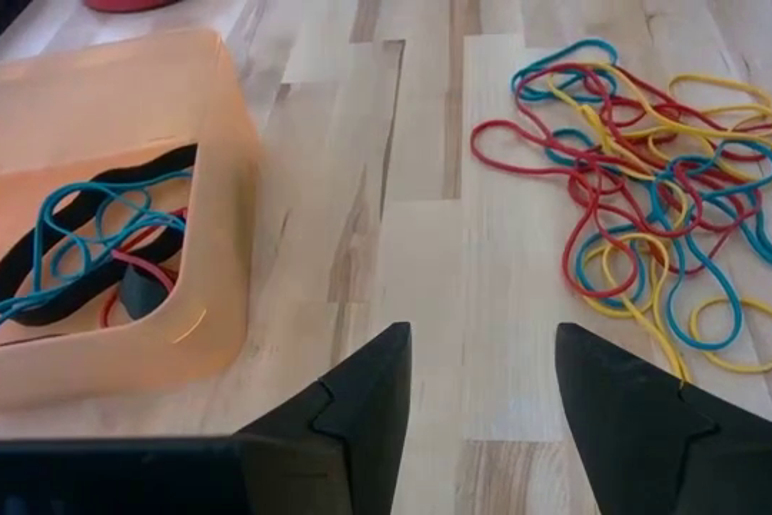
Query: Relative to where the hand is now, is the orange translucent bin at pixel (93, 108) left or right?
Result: left
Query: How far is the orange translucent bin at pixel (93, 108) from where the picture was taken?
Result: 10.9 inches
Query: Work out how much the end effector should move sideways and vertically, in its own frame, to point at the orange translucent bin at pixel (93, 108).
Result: 8.8 inches to the left / 1.9 inches up
